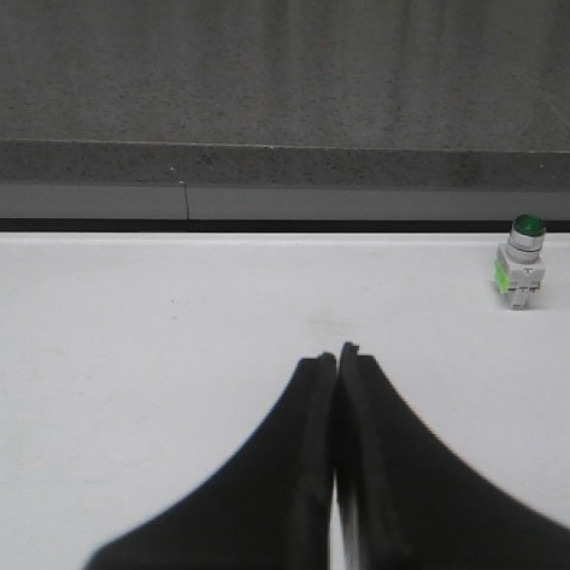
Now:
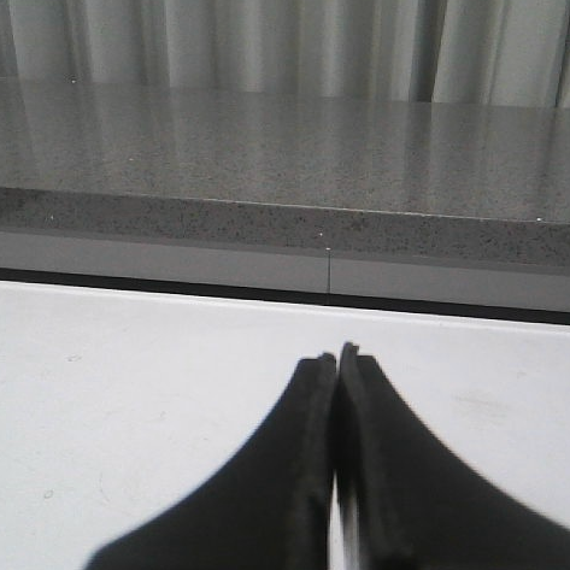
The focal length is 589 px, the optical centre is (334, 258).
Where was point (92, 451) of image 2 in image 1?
out of view
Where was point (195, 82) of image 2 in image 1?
out of view
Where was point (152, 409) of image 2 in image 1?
[22, 368]
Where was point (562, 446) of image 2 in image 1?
[392, 355]
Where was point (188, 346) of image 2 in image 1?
[49, 294]
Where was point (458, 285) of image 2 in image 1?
[310, 204]
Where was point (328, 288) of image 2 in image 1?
[185, 216]
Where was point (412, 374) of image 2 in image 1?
[270, 300]
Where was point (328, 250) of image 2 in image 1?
[181, 183]
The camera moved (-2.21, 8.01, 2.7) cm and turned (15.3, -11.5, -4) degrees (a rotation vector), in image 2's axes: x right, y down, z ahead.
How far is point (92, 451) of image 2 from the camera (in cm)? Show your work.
Same point in image 1: out of view, so can't triangulate
Estimated depth ≈ 36.7 cm
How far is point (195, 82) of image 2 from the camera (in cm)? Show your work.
Same point in image 1: out of view, so can't triangulate
Estimated depth ≈ 112.8 cm
